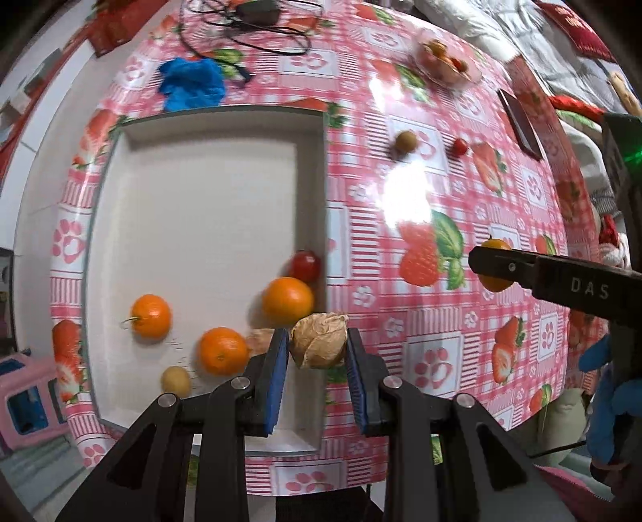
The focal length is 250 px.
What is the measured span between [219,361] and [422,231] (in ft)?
0.685

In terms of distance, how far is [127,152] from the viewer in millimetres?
178

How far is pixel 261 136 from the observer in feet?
0.670

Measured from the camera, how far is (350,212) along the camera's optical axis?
211 mm

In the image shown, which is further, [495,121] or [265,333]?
[495,121]

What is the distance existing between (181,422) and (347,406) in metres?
0.166

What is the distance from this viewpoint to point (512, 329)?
0.230m

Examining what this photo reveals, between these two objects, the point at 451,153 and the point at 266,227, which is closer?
the point at 266,227

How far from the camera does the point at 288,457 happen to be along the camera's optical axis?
18.1 cm

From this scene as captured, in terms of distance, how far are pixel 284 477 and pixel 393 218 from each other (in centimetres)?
27.1

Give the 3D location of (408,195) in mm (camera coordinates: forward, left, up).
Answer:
(223, -92, 77)

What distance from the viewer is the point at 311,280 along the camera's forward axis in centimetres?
18.2

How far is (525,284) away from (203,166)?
0.864ft

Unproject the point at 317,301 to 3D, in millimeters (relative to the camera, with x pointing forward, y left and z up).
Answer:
(178, -2, -20)

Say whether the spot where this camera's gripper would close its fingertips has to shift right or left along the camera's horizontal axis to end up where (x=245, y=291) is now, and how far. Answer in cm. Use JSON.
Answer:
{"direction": "left", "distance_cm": 5.5}

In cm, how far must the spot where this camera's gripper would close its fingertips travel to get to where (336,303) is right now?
7.4

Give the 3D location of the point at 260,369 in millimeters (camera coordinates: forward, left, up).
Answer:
(90, 22, -37)

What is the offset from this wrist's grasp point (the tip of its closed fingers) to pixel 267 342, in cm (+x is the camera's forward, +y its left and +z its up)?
(3.5, 3.3, -1.3)

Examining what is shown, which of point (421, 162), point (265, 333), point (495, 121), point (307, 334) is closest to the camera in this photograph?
point (307, 334)

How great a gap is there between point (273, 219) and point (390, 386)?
0.161m

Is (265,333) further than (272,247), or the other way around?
(272,247)

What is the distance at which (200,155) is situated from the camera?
194 millimetres

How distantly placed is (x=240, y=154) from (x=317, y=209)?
0.091 m

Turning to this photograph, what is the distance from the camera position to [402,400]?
0.067 meters

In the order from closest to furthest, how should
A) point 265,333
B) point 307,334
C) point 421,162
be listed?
1. point 307,334
2. point 265,333
3. point 421,162

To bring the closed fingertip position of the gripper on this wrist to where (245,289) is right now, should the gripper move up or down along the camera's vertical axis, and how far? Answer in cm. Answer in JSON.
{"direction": "up", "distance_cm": 2.2}

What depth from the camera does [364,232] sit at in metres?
0.211
